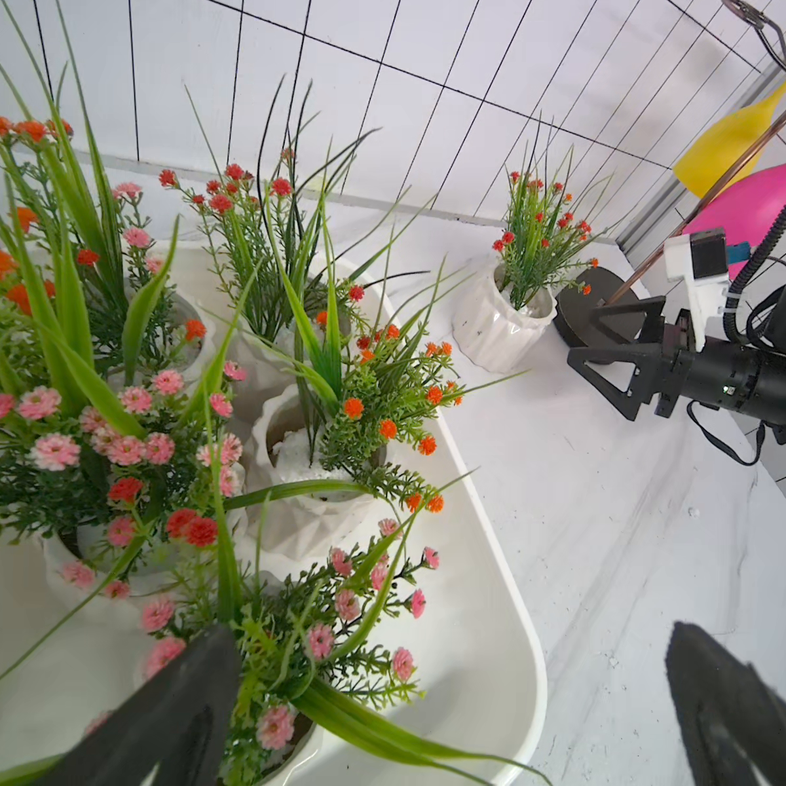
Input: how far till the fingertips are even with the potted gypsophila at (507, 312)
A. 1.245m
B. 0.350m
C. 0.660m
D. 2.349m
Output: B. 0.350m
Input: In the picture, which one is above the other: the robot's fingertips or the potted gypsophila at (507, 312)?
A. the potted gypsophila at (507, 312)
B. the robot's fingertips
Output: A. the potted gypsophila at (507, 312)
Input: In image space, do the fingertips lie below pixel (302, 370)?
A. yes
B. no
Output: A. yes
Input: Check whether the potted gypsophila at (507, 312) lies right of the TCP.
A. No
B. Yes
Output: B. Yes
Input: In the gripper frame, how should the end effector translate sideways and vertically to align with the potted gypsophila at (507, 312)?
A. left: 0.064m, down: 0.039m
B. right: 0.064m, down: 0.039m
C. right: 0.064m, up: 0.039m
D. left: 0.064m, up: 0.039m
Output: B. right: 0.064m, down: 0.039m
